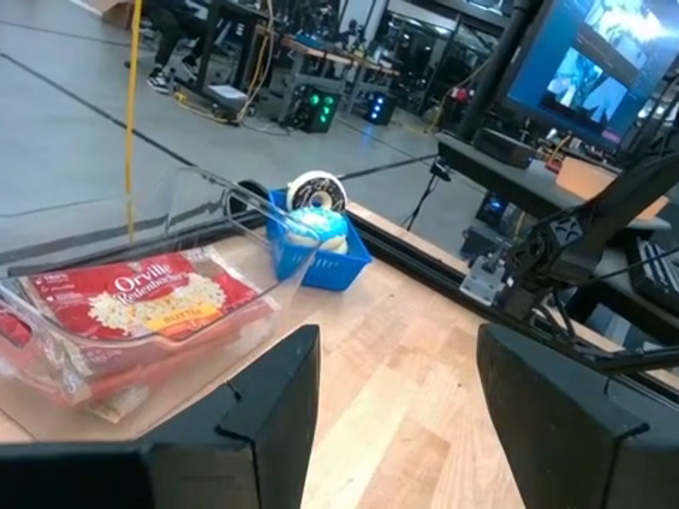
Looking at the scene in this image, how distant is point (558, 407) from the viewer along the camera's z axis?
70 mm

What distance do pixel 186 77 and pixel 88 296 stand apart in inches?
171.49

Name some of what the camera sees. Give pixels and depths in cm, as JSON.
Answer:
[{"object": "lit blue monitor screen", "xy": [606, 64], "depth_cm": 106.2}]

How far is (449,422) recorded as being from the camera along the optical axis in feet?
1.40

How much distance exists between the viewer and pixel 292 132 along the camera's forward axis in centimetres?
456.6

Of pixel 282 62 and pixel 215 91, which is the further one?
pixel 282 62

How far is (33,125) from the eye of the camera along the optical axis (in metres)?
2.62

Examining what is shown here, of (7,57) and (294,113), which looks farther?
(294,113)

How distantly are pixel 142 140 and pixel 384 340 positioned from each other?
2.98m

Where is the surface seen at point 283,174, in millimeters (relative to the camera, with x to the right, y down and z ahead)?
(-412, -592, 3421)

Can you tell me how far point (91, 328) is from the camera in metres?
0.32

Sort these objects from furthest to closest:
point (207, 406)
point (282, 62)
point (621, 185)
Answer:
point (282, 62) > point (621, 185) > point (207, 406)

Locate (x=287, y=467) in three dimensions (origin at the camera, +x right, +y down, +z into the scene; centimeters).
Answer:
(-0.9, 3.5, 7.6)

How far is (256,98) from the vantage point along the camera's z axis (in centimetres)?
443.0

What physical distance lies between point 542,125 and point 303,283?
31.94 inches

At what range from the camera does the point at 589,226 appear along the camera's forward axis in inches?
21.99

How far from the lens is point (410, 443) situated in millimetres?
385

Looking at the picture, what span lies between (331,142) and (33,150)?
9.427 ft
